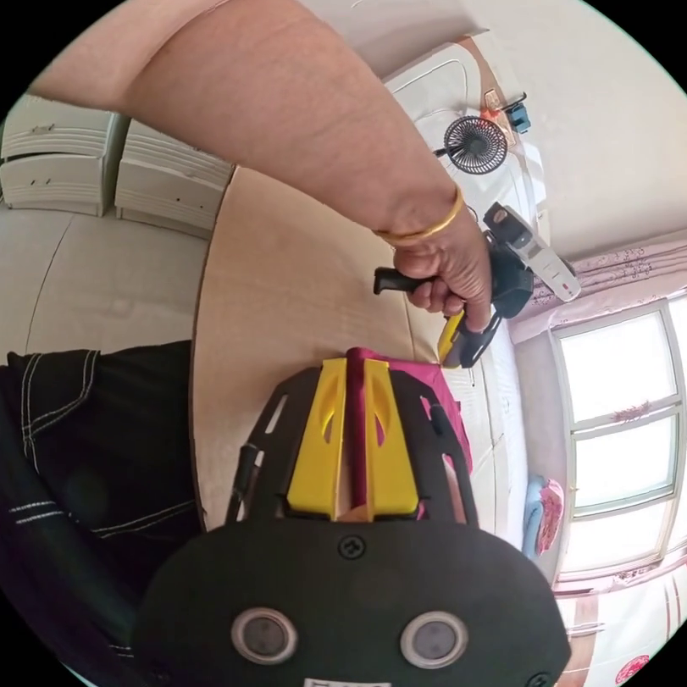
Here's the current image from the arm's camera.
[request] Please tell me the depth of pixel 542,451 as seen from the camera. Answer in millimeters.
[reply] 2267 mm
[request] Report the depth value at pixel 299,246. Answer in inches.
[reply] 11.4 in
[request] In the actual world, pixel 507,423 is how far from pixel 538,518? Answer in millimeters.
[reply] 1558 mm
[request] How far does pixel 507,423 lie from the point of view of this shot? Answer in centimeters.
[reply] 144.6 cm
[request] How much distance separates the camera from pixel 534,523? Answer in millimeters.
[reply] 1572 mm
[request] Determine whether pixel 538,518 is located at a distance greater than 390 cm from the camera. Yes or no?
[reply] No
